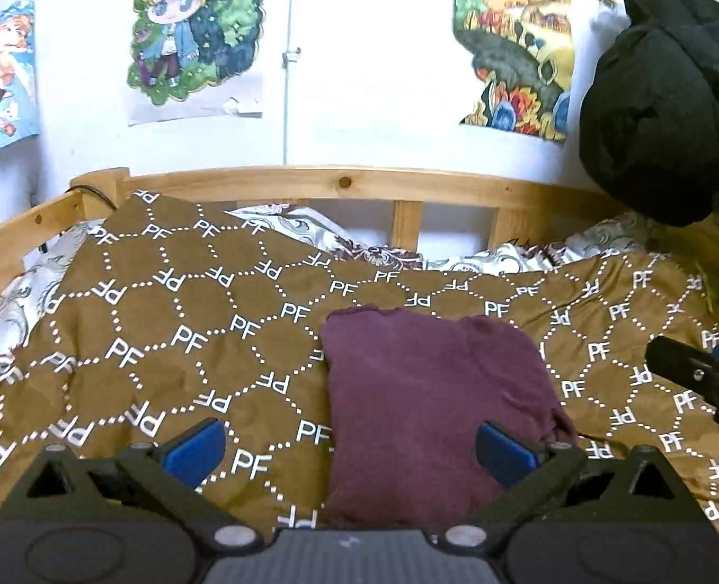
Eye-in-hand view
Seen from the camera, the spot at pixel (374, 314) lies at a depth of 43 centimeters.
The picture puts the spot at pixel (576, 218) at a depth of 66 centimeters.
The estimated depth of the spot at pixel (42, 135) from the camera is 53 centimeters.
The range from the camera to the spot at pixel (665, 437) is 31 centimeters.
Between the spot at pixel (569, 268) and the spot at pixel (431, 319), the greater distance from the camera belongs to the spot at pixel (569, 268).
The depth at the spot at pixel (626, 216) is 57 centimeters.
